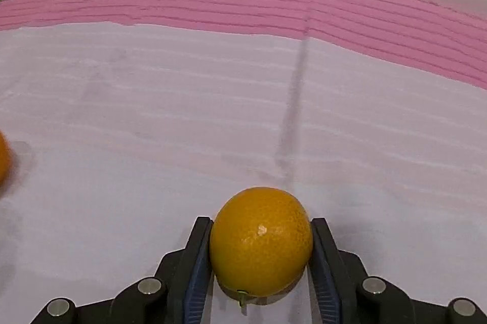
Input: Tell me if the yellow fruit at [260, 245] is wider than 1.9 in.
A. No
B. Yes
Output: A
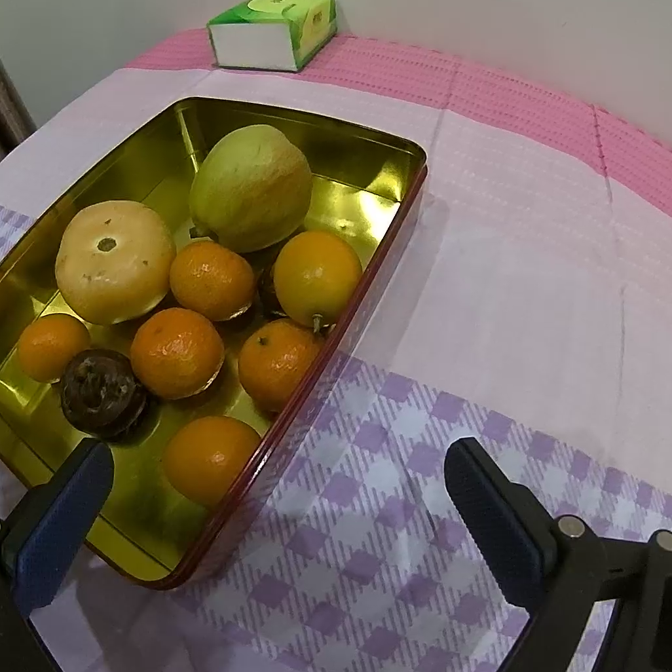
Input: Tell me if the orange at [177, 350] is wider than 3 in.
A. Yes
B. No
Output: B
